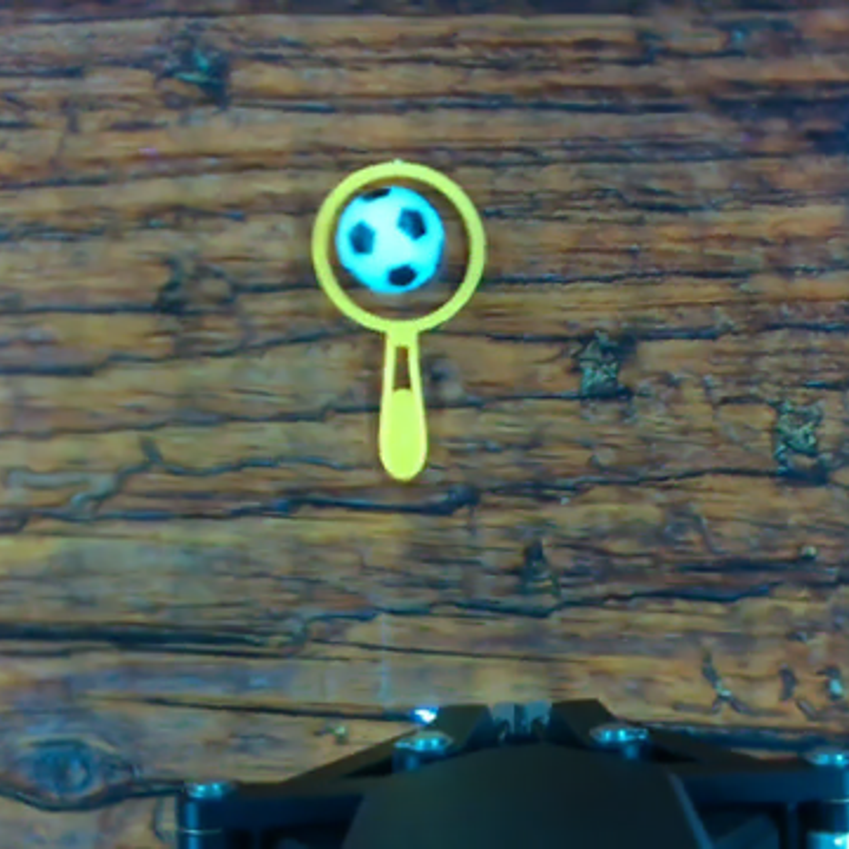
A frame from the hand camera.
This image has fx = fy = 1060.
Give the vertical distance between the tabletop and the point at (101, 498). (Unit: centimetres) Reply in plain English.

The point at (101, 498) is 0.0 cm above the tabletop.

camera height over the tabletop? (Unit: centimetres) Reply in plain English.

The lens's height over the tabletop is 38.6 cm.

